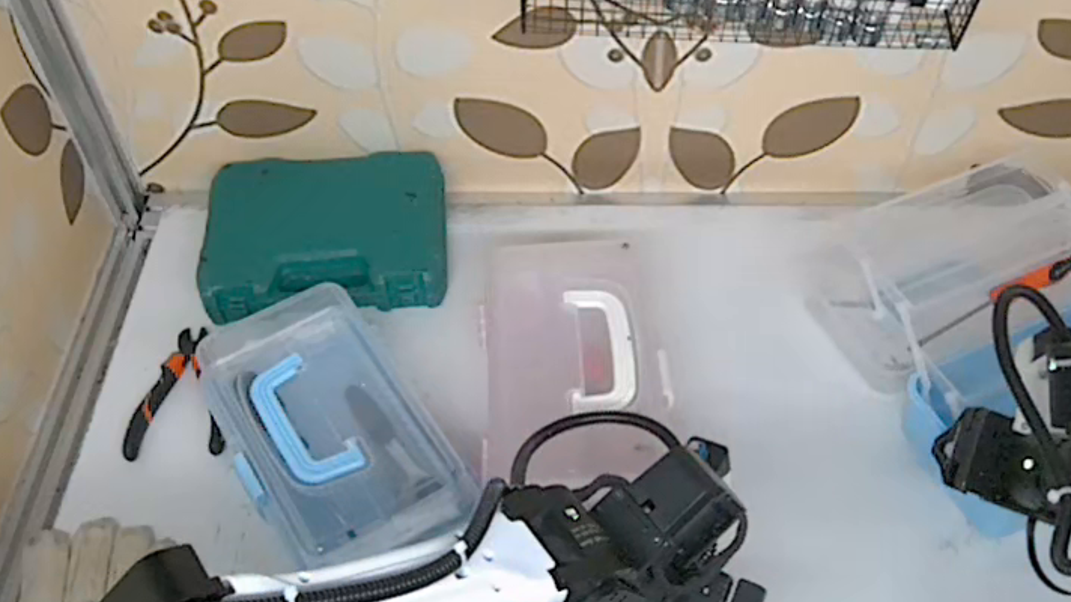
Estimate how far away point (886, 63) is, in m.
1.120
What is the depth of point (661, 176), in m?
1.243
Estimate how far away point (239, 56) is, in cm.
112.9
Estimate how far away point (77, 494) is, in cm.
101.6
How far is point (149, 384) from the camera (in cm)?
107.2
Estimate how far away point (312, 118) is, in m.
1.182
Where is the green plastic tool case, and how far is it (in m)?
(369, 224), 1.177 m
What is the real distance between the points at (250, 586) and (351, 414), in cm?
48.4
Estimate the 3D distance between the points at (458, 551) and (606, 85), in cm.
70.1
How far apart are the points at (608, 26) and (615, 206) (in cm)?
22.0
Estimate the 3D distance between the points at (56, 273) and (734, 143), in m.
0.704
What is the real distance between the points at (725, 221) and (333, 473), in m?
0.547
